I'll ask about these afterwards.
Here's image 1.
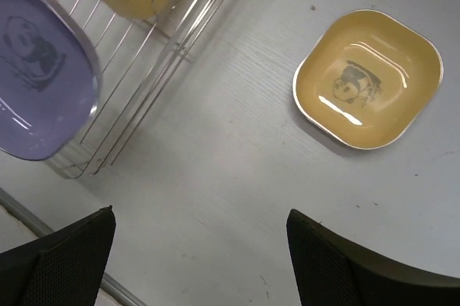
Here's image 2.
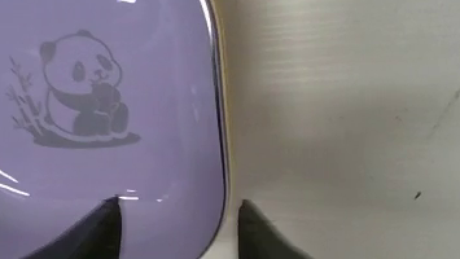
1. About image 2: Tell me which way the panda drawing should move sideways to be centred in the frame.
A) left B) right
B)
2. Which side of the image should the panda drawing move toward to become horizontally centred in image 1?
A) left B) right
A)
